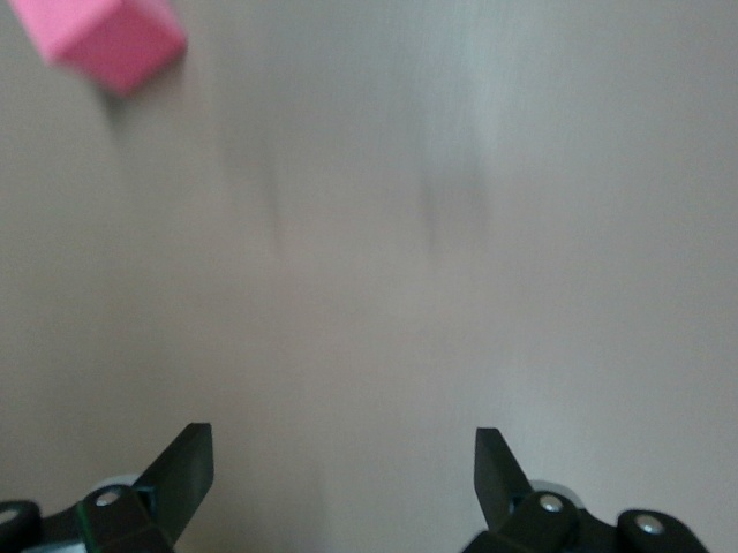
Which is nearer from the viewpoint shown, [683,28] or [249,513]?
[683,28]

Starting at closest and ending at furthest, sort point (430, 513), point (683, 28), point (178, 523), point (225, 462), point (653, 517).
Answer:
point (653, 517)
point (178, 523)
point (683, 28)
point (430, 513)
point (225, 462)

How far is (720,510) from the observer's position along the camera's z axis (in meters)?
0.27

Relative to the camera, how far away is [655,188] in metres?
0.26

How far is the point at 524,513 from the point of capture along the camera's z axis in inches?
3.99

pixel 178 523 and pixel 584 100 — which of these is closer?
pixel 178 523

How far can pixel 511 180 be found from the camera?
10.55 inches

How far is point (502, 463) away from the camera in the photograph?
0.409 feet

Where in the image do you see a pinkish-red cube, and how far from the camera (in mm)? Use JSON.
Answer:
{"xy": [110, 39], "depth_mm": 251}

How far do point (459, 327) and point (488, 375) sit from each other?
0.114ft

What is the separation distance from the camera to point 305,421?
11.97 inches

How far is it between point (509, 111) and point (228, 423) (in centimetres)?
27.6

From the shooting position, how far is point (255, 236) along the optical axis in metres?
0.30

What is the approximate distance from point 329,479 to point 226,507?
0.269 ft

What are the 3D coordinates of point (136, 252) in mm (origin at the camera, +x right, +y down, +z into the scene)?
(-166, -20, 313)

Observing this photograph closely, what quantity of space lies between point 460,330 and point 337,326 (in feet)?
0.26

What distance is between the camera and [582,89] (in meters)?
0.26

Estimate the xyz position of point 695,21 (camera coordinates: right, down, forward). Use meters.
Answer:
(0.178, -0.143, 0.244)
